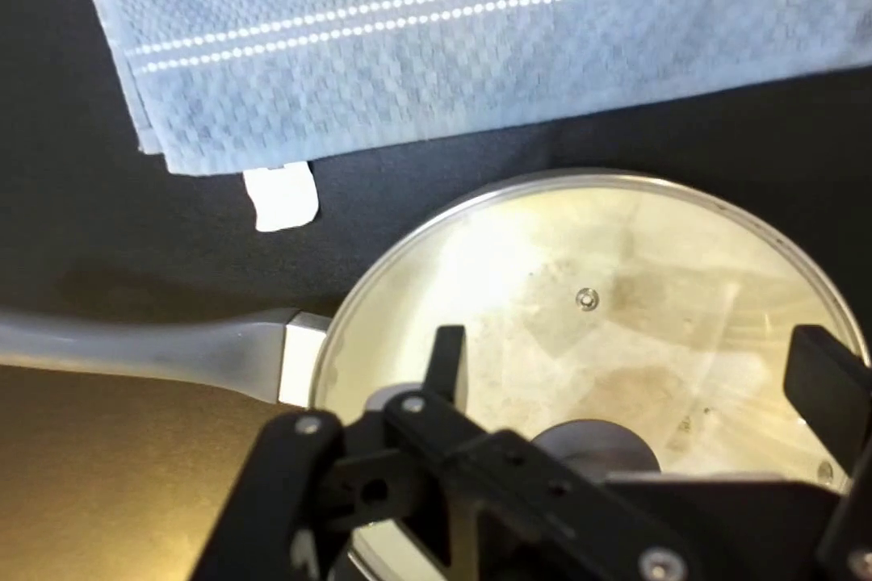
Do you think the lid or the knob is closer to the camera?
the knob
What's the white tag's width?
about 3.7cm
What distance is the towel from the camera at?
about 29.8cm
